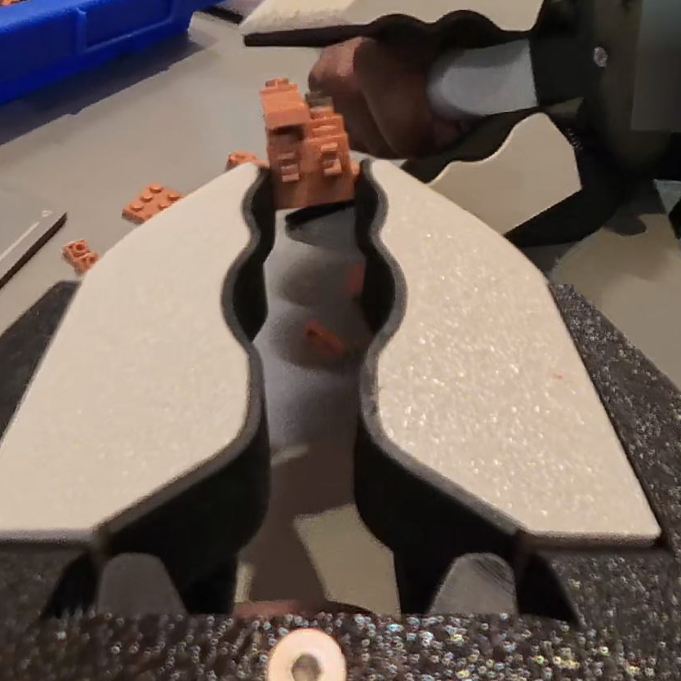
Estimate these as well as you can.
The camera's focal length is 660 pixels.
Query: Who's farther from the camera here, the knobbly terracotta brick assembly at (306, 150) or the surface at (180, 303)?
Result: It would be the knobbly terracotta brick assembly at (306, 150).
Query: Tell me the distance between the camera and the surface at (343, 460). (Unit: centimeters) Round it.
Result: It's roughly 22 centimetres from the lens.
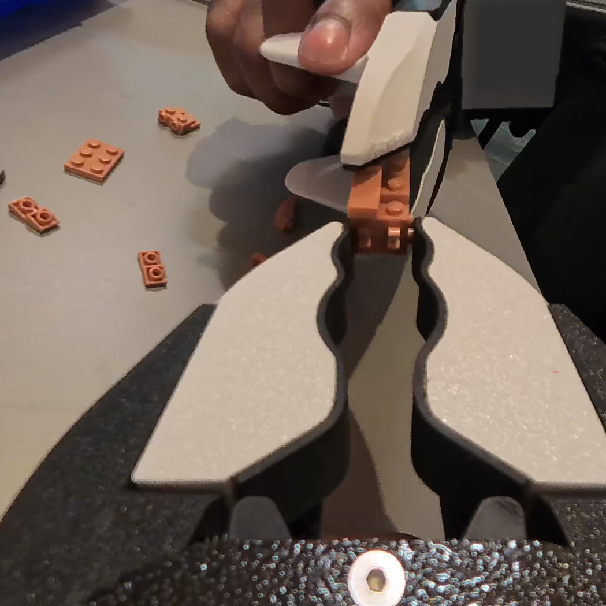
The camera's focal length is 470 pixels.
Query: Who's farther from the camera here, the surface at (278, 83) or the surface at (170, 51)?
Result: It would be the surface at (170, 51).
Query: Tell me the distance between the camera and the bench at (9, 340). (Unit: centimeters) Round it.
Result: It's roughly 17 centimetres from the lens.
